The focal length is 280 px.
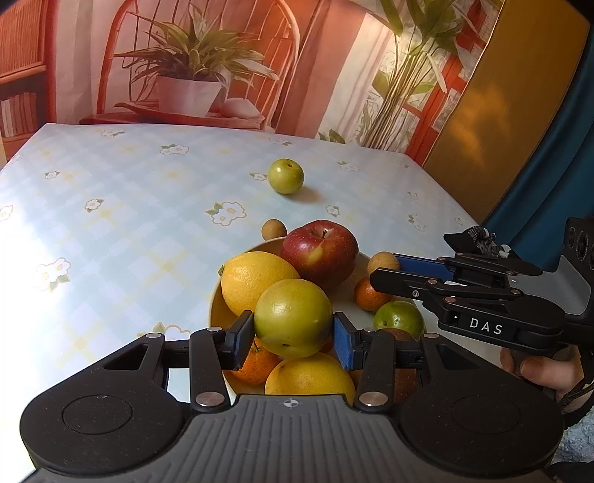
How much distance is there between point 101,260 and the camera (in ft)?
0.715

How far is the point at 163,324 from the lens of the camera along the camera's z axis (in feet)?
0.658

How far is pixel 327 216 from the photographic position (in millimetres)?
365

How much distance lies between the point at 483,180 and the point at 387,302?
787mm

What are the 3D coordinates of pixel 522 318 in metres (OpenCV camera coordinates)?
(0.134, 0.039, 0.115)

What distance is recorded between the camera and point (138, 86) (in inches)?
17.36

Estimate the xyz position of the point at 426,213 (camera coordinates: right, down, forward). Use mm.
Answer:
(249, -70, 466)

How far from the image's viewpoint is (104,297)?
196 mm

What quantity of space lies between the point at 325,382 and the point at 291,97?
1.964 feet

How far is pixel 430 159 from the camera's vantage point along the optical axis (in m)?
0.778

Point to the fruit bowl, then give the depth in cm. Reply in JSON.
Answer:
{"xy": [215, 297], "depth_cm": 20.1}

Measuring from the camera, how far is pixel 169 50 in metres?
0.403

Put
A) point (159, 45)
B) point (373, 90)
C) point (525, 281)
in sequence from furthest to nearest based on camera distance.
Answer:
1. point (373, 90)
2. point (159, 45)
3. point (525, 281)

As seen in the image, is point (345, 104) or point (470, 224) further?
point (345, 104)

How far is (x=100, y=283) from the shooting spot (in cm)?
20.3

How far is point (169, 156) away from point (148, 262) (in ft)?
0.657

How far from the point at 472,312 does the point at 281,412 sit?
0.135 metres

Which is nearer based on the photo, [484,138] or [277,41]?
[277,41]
